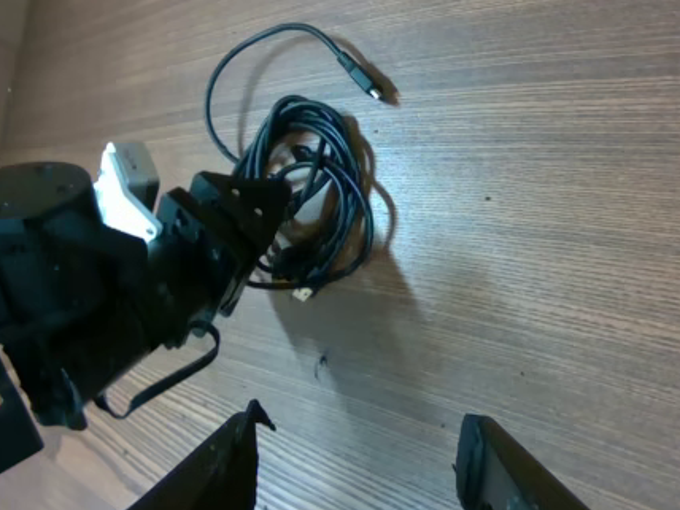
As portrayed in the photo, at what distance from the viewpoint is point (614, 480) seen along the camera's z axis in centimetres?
27.3

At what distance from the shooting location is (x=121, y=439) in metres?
0.539

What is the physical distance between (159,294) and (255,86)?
0.259 meters

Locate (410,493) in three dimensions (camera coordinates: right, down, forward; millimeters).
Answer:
(48, 159, 343)

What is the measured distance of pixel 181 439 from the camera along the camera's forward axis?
484 millimetres

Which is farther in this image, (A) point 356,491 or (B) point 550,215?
(A) point 356,491

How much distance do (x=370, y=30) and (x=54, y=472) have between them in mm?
590

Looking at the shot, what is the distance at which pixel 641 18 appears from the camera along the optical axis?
290 mm

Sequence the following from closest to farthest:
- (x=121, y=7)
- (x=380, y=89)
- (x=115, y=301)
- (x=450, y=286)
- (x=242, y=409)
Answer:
(x=115, y=301)
(x=450, y=286)
(x=380, y=89)
(x=242, y=409)
(x=121, y=7)

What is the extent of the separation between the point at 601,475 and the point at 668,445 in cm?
3.9

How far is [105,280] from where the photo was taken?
0.866 ft

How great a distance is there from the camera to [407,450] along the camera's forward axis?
0.348 meters

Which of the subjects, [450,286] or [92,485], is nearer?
[450,286]

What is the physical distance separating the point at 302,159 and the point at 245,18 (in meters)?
0.184

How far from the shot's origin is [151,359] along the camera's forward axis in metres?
0.527

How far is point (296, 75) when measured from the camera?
453mm

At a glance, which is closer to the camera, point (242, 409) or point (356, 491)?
point (356, 491)

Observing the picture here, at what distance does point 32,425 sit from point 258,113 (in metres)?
0.317

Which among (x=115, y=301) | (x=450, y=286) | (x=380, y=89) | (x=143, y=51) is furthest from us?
(x=143, y=51)

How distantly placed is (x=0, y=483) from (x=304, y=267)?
0.567 m

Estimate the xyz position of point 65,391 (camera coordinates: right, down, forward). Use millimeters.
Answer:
(-134, 67, 258)

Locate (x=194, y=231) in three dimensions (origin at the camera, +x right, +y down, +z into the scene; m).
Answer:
(-0.087, -0.015, 0.315)

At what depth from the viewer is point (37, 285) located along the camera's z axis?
234 millimetres
